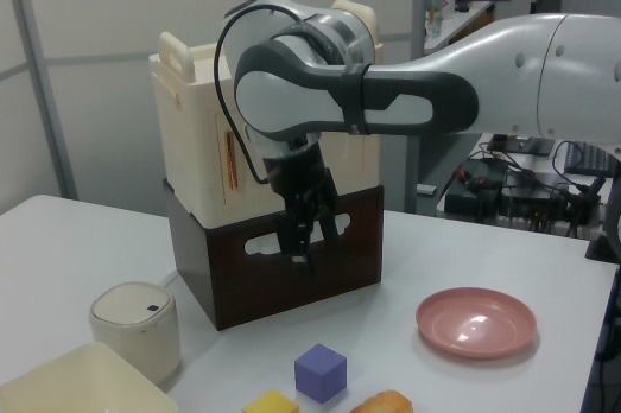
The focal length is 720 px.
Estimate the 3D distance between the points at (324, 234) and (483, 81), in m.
0.418
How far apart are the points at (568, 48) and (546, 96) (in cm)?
4.2
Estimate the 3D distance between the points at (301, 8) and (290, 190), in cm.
21.9
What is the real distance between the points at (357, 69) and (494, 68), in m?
0.124
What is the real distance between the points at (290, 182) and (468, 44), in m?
0.307
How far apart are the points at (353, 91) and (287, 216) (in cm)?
24.2
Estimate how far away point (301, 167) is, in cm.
90.5
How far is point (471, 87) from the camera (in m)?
0.646
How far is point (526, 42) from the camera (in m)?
0.633
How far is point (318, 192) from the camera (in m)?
0.958
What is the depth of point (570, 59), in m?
0.609
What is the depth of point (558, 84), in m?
0.616
